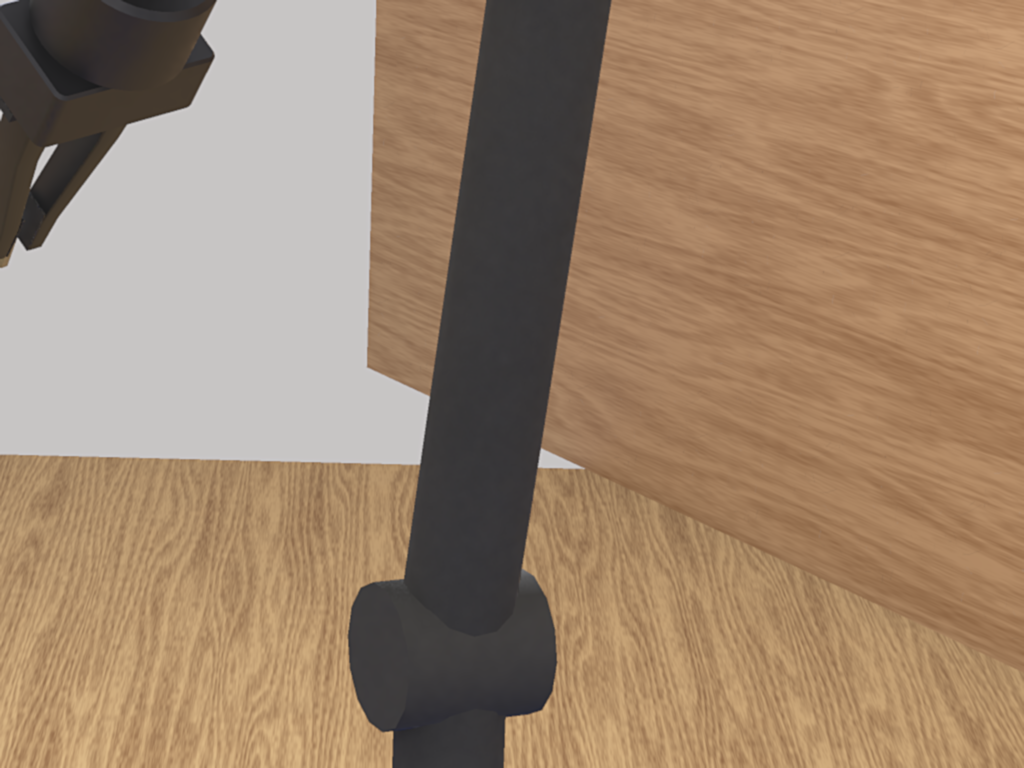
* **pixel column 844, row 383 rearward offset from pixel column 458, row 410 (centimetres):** 401
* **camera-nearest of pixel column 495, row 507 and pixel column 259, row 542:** pixel column 495, row 507
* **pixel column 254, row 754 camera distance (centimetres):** 453
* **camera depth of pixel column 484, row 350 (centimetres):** 125
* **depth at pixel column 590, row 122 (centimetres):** 123
